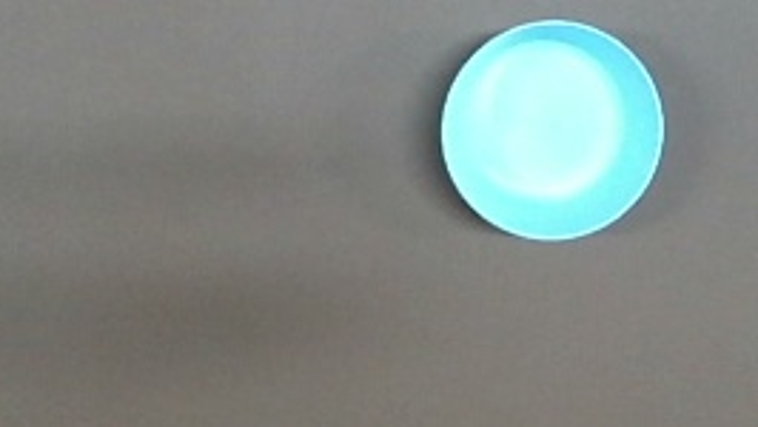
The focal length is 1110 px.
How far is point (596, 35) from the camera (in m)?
0.61
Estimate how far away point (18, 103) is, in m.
0.64
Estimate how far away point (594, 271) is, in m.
0.66
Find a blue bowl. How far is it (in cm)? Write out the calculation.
Location: (557, 123)
Endpoints: (443, 130), (662, 130)
Apparent size = 662 − 443 = 219 px
Actual size ≈ 12.2 cm
Depth = focal length × actual size ÷ apparent size = 1110 × 12.2 ÷ 219 = 61.8 cm
